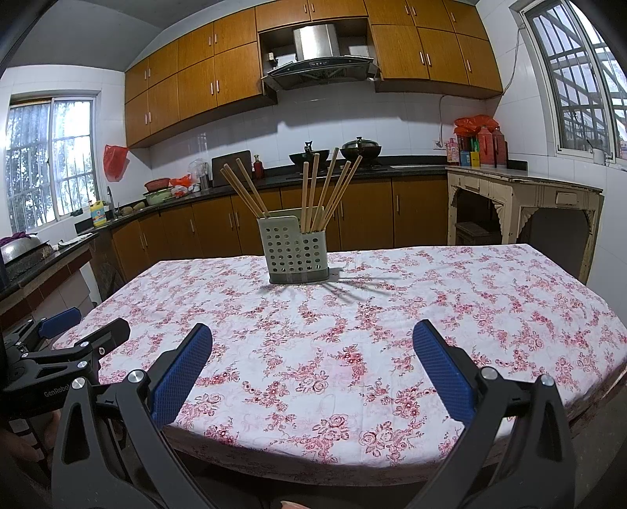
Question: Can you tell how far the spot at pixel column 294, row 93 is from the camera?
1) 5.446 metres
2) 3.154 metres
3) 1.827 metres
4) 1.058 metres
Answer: 3)

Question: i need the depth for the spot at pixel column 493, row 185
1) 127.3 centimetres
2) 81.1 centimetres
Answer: 2)

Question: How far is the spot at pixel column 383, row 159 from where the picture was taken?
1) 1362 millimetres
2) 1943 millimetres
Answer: 2)

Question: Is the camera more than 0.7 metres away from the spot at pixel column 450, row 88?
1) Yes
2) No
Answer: 1)

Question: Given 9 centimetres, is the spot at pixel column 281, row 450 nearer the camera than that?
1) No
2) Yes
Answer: 1)

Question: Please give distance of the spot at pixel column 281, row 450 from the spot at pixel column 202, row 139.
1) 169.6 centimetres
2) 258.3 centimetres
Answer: 2)

